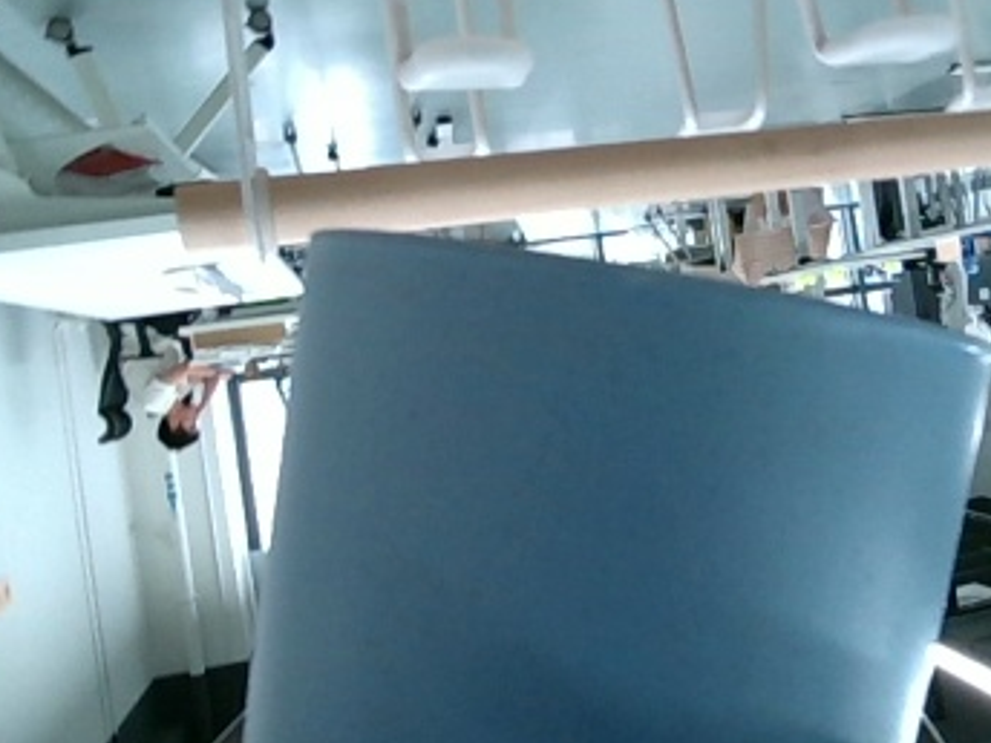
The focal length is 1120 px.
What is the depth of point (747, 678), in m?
0.108
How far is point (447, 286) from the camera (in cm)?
10.7
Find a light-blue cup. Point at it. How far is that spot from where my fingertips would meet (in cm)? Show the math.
Where the fingertips would meet: pixel (589, 716), depth: about 16.4 cm
Light-blue cup: pixel (615, 534), depth: about 10.4 cm
Ahead = object depth - fingertip depth = 10.4 - 16.4 = -6.0 cm
Right of the fingertips: about 0.6 cm
Down from the fingertips: about -4.0 cm
Straight-line distance = sqrt(ahead^2 + right^2 + down^2) = sqrt((-6.0)^2 + 0.6^2 + (-4.0)^2) = 7.2 cm
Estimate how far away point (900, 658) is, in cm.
12.1
